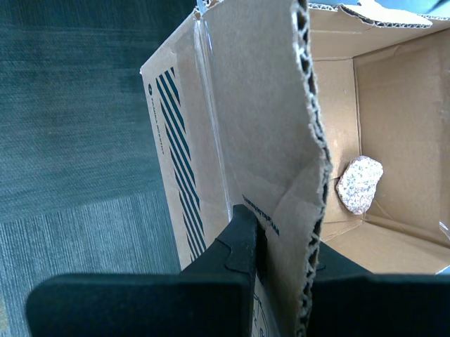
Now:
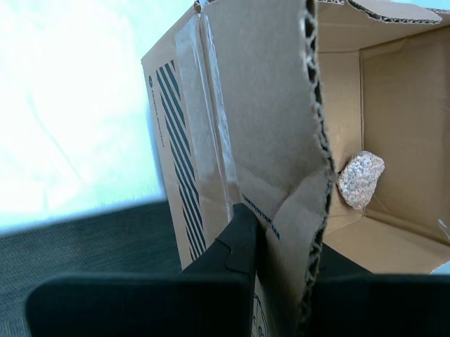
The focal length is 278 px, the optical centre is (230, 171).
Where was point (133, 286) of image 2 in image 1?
on the gripper
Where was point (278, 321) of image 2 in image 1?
on the gripper
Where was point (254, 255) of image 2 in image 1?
on the gripper
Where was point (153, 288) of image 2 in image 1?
on the gripper
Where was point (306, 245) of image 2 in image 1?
on the gripper
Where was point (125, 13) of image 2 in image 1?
out of view
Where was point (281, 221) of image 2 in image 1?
on the gripper
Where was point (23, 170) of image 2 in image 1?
out of view
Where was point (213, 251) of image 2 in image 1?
on the gripper
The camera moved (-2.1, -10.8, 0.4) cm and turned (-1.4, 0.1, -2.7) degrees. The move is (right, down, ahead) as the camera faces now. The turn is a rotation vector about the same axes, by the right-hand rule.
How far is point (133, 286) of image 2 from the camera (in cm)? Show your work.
Same point in image 1: it moves with the camera, so can't triangulate
Depth ≈ 3.4 cm
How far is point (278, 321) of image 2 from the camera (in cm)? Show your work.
Same point in image 1: it moves with the camera, so can't triangulate
Depth ≈ 7.6 cm
